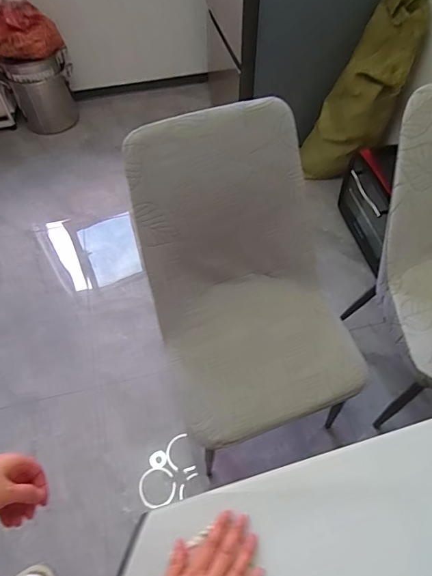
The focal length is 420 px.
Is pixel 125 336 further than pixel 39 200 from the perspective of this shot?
No

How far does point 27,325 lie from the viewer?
152.7cm

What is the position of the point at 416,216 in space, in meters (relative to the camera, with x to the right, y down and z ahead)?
(0.512, -0.183, 1.073)

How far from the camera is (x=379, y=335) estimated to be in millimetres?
1509

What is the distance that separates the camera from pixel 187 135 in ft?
2.788

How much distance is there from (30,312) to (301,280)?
1016mm

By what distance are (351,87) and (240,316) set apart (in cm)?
113.5

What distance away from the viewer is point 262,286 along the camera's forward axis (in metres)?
1.098

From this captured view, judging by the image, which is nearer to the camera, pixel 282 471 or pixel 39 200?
pixel 282 471

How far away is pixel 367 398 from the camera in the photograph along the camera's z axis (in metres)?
1.401

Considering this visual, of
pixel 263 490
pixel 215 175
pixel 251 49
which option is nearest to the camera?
pixel 263 490

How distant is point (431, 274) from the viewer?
3.652 ft

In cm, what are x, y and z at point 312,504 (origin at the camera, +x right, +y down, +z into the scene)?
(13.7, 30.8, 60.1)

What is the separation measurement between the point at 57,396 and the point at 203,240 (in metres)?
0.792

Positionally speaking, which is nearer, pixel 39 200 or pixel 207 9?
pixel 39 200

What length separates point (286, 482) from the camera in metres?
0.607

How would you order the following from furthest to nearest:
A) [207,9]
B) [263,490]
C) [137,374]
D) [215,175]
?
1. [207,9]
2. [137,374]
3. [215,175]
4. [263,490]

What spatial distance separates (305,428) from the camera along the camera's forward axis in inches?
53.57

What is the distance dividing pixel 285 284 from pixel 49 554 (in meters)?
0.999

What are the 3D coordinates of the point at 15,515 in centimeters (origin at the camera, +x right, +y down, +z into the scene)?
(-24.5, 27.9, 51.7)

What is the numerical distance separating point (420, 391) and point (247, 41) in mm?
1436

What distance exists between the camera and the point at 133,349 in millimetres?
1496

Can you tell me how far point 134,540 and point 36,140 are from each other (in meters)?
1.898
